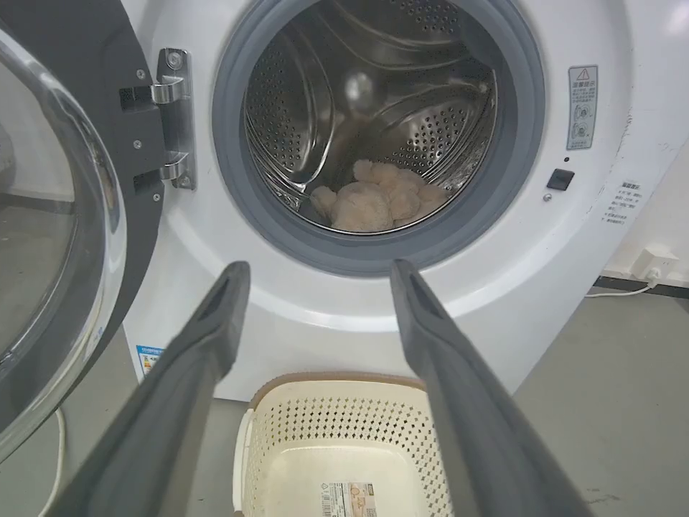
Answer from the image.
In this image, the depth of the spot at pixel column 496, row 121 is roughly 16 inches.
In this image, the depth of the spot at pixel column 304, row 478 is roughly 21 inches.
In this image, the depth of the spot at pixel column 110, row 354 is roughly 25 inches.
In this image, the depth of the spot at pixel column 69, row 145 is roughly 8 inches.
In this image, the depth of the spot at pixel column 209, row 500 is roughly 19 inches.
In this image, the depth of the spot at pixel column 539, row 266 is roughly 17 inches.
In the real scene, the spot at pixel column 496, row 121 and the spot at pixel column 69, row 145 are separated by 16 inches, point to point.
